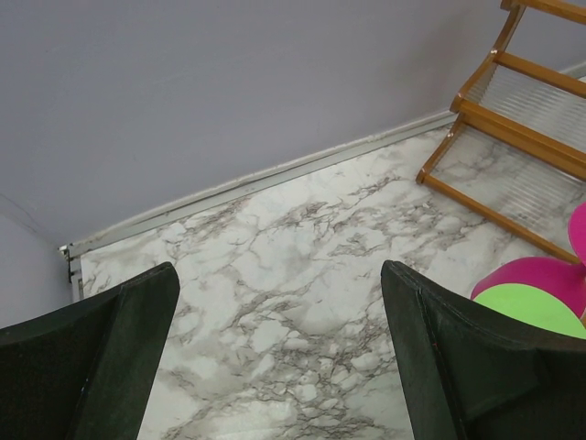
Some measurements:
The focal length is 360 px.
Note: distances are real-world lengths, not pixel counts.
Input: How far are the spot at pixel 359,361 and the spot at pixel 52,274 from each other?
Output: 524 millimeters
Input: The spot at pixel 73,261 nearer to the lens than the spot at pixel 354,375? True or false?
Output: false
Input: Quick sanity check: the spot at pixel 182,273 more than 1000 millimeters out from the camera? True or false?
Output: false
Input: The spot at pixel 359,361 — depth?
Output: 506 millimeters
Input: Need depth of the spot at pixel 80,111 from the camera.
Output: 456 millimeters
